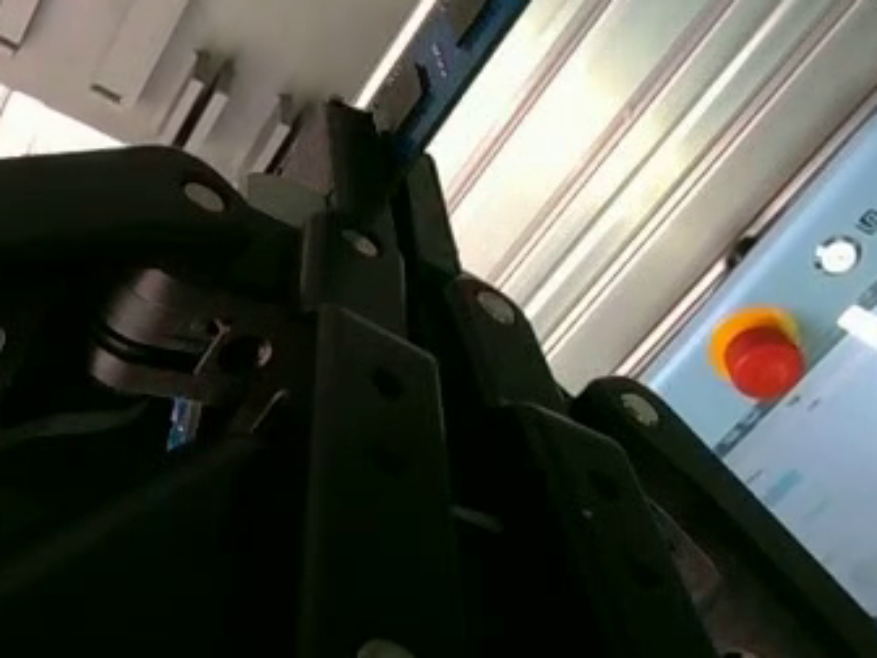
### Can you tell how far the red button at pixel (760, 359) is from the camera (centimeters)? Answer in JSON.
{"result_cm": 40.7}

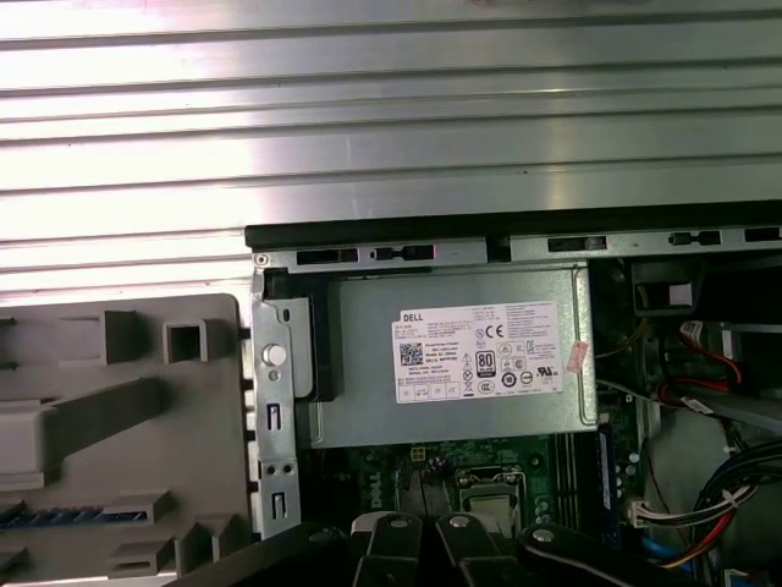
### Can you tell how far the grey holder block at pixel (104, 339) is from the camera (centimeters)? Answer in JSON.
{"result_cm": 33.0}

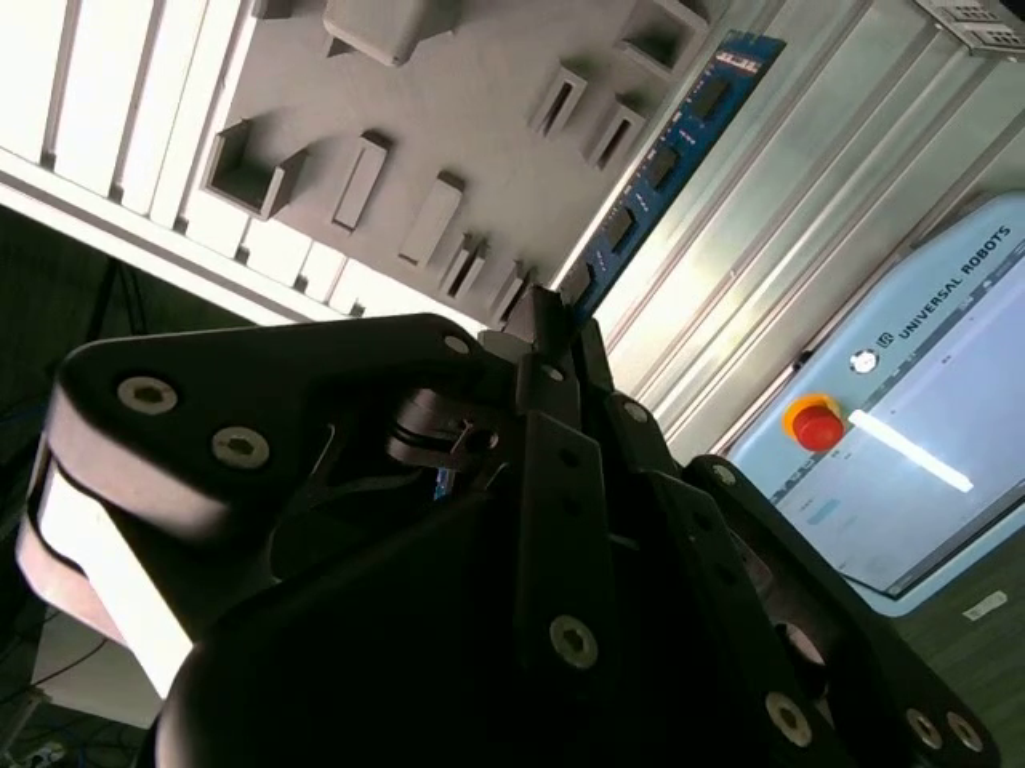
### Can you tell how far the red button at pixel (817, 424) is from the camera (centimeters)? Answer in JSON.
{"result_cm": 39.9}

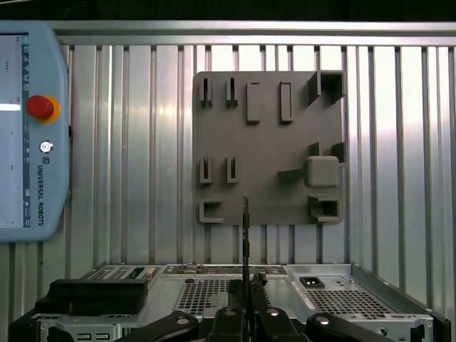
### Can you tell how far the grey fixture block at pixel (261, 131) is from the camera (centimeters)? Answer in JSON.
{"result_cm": 39.7}

